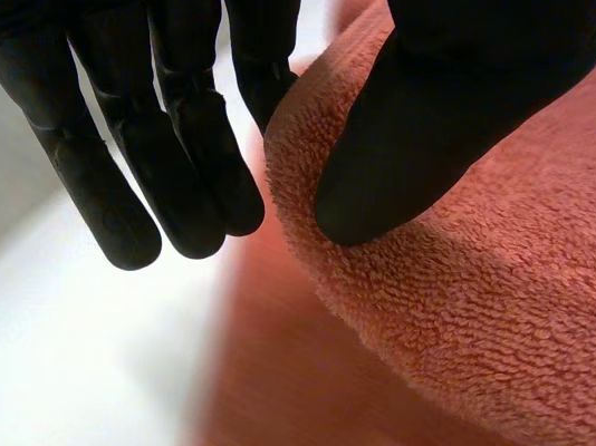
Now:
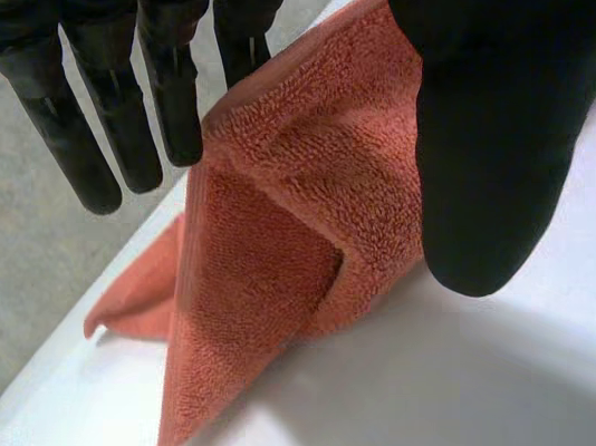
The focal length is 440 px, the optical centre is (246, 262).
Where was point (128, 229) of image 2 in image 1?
out of view
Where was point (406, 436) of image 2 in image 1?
out of view
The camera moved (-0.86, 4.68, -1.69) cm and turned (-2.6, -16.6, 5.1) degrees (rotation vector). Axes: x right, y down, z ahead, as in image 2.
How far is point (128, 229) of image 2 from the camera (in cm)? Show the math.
Match in image 1: out of view, so can't triangulate
Depth ≈ 68.1 cm
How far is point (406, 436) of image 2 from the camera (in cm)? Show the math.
Match in image 1: out of view, so can't triangulate
Depth ≈ 16.3 cm
